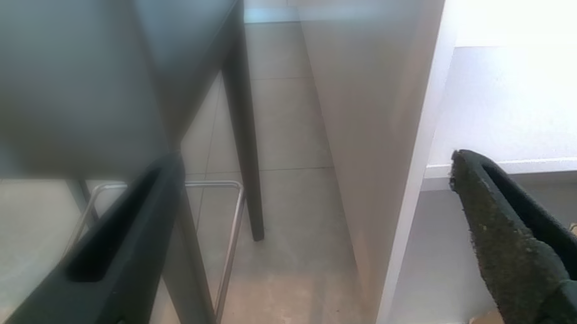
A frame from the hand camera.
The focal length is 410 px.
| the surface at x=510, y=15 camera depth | 0.67 m |
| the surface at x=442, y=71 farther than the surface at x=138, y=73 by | 0.09 m |
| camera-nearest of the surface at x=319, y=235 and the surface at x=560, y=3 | The surface at x=560, y=3 |
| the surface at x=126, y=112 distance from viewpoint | 0.29 m |
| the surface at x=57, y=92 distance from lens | 0.28 m |
